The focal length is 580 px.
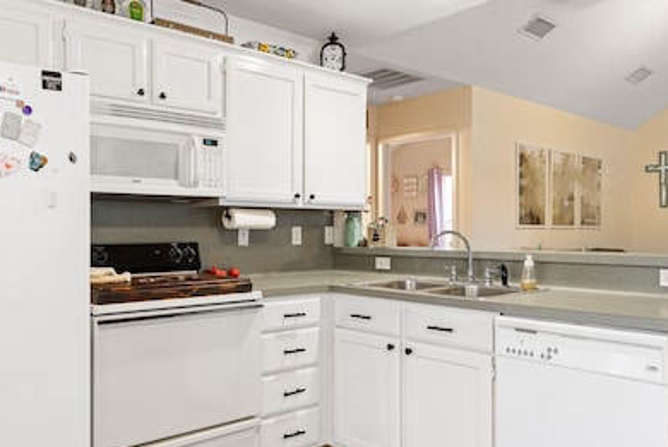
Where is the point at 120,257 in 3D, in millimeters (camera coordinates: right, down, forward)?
(-1048, 169, 2811)

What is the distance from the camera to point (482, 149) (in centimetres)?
574

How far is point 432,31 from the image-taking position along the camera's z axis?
4.48m

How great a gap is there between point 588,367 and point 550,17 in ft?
11.9

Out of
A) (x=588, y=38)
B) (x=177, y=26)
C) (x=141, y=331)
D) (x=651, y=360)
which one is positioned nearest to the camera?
(x=651, y=360)

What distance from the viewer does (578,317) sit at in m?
2.04

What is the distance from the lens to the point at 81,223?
80.7 inches

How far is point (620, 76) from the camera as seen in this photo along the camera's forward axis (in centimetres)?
627

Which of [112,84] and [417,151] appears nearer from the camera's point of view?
[112,84]

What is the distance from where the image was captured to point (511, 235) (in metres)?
6.11

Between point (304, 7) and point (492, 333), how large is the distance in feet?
6.84

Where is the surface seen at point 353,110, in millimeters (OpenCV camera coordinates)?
(120, -701, 3598)

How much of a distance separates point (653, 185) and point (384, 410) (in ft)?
21.6

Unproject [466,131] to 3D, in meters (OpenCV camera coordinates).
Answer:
(1.29, -0.90, 5.68)

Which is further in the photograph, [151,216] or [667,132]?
[667,132]

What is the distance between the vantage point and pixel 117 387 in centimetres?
219

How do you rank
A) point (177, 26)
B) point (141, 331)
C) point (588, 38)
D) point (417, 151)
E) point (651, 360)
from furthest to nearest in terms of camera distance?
point (417, 151) → point (588, 38) → point (177, 26) → point (141, 331) → point (651, 360)

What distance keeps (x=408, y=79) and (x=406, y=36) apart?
1039 millimetres

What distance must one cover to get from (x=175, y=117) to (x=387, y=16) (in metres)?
1.45

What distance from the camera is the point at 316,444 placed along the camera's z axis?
117 inches

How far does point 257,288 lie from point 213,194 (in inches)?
21.0

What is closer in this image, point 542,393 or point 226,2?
point 542,393

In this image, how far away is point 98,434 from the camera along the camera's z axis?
7.02 ft
